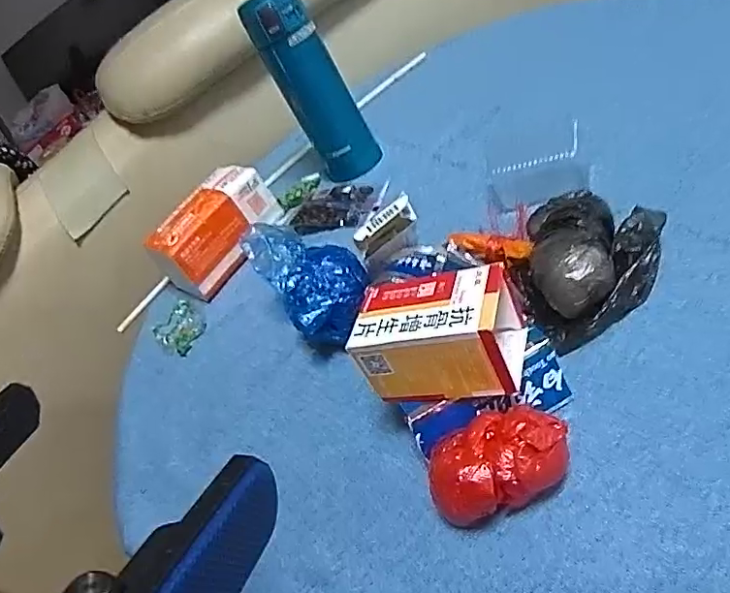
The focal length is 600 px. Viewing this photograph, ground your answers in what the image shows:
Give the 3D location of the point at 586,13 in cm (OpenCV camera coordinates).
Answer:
(27.7, -38.2, 69.1)

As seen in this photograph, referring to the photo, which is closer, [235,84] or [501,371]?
[501,371]

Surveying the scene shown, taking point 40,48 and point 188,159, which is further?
point 40,48

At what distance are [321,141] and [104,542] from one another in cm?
83.8

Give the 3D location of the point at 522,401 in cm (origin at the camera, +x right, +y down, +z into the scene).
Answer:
(8.4, 5.8, 31.2)

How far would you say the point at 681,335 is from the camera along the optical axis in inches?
12.02

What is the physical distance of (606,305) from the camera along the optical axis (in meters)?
0.32

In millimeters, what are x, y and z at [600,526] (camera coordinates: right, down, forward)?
(109, 114, 258)

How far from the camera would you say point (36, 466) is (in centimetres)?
85.1

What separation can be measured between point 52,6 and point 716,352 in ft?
14.90

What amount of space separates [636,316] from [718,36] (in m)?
0.40

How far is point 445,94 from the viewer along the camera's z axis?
0.68 meters

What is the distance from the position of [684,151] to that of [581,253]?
17.7cm

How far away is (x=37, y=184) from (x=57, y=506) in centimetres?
52.3

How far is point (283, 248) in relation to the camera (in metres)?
0.46

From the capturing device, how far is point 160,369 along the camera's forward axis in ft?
1.84

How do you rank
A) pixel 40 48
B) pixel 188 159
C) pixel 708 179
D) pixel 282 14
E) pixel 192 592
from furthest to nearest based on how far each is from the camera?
pixel 40 48, pixel 188 159, pixel 282 14, pixel 708 179, pixel 192 592

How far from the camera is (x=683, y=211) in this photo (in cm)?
36.7

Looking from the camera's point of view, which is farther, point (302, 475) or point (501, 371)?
point (302, 475)

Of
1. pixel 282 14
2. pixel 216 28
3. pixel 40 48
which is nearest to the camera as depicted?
pixel 282 14

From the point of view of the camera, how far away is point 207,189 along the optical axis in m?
0.62

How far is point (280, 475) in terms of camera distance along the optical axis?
15.36 inches

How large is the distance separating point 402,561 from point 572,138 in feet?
1.26
